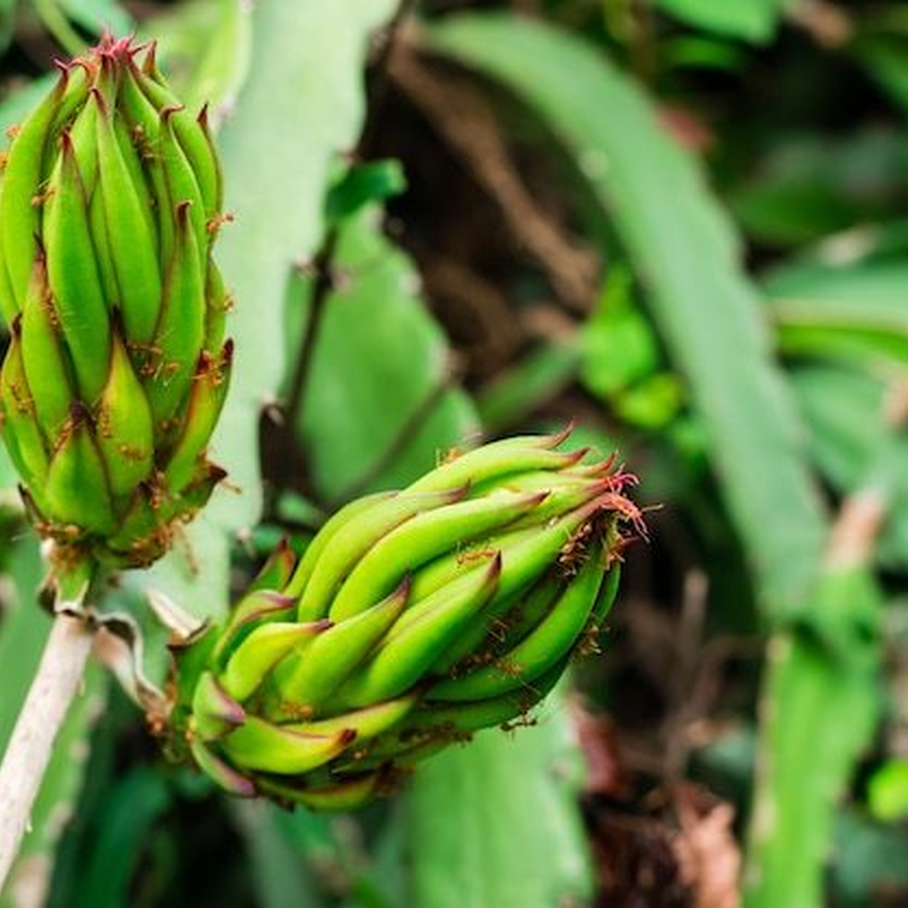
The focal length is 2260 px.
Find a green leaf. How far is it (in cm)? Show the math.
Location: (673, 284)
Edges: (521, 18), (813, 584)
Size in the image = sqrt((813 - 521)^2 + (584 - 18)^2) = 637 px
Actual size ≈ 15.4 cm
Depth = focal length * actual size / size in the image = 2260 * 15.4 / 637 = 54.6 cm
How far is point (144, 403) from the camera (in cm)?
32.8
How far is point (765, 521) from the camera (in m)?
0.52
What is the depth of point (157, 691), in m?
0.34
